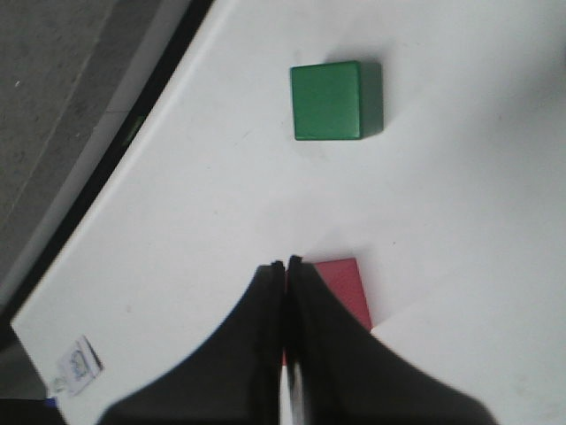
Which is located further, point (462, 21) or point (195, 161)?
point (195, 161)

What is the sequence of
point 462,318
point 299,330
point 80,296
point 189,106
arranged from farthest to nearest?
1. point 80,296
2. point 189,106
3. point 462,318
4. point 299,330

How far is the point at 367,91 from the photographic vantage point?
23.6 cm

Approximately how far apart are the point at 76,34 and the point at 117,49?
0.029 meters

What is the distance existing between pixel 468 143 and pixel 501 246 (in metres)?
0.061

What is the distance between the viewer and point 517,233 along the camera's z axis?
240mm

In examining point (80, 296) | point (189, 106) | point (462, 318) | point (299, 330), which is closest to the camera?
point (299, 330)

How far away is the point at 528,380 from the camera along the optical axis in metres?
0.252

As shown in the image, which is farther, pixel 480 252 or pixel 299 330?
pixel 480 252

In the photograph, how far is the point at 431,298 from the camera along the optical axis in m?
0.272

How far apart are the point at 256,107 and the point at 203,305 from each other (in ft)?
0.623

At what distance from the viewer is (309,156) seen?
29.6cm

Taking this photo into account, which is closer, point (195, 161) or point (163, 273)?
point (195, 161)

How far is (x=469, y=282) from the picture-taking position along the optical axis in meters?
0.259

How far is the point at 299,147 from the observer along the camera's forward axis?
0.299 m

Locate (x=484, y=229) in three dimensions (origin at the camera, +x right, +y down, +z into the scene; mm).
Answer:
(114, 21, 248)

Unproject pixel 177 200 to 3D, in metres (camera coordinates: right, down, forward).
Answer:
(-0.093, 0.007, 0.381)

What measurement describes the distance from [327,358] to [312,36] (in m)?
0.237

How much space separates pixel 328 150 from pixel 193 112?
0.122 m

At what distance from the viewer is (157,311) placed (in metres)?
0.431

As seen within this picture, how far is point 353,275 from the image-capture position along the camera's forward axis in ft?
0.948

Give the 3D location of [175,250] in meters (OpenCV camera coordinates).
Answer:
(-0.099, 0.053, 0.399)

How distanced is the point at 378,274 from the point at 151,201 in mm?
221
